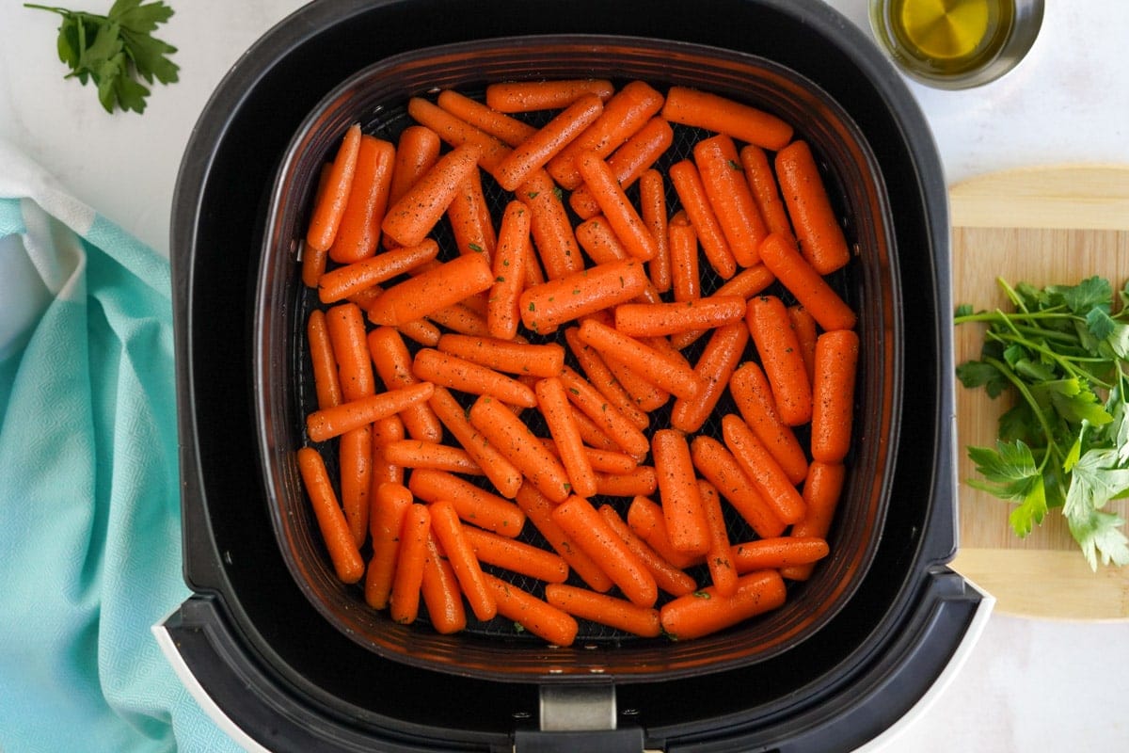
* **estimated depth of the baby carrot at [508, 271]:** 50.5 cm
* **the air fryer basket at [856, 284]–pixel [972, 150] distance:** 8.4 cm
* **measured depth of the air fryer basket:** 51.0 cm
* **the baby carrot at [508, 271] → the pile of baby carrots at [577, 360] length:** 4.6 cm
* **lens-to-pile of baby carrots distance:** 52.8 cm
* **pixel [184, 93] ↔ pixel [442, 64] distance:** 10.7 cm
